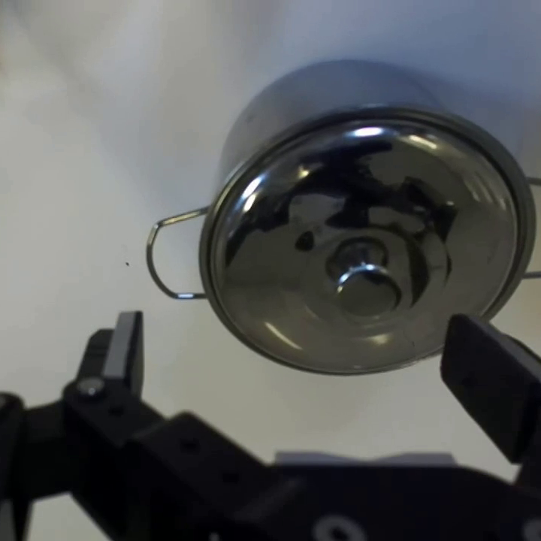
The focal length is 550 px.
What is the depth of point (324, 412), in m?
0.304
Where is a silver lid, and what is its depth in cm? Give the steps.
Pixel: (277, 300)
Opposite edges: (202, 255), (534, 234)
Span in the image = sqrt((534 - 202)^2 + (255 - 234)^2) = 333 px
Real span ≈ 9.3 cm
Depth = focal length * real span / span in the image = 550 * 9.3 / 333 = 15.4 cm
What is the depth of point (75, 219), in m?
0.252
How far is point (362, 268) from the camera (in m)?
0.151
